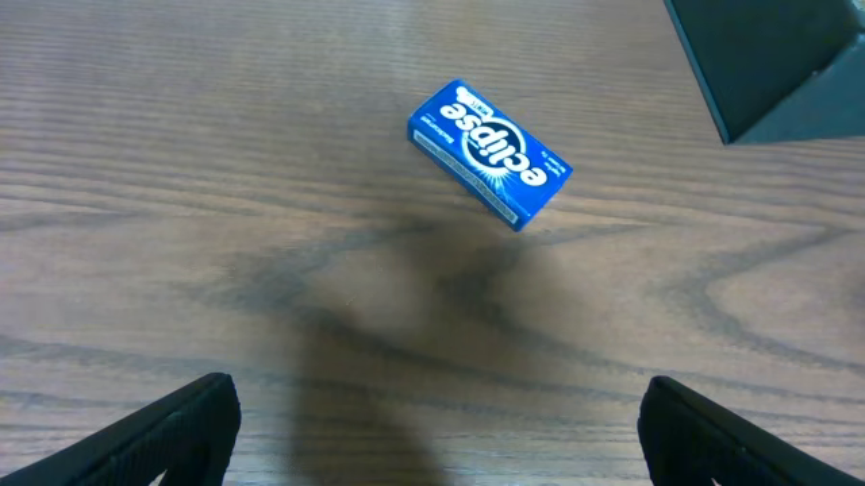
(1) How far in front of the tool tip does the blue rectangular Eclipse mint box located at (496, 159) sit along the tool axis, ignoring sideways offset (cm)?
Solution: 13.4
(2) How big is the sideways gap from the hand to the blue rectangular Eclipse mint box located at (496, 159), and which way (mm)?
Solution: 29 right
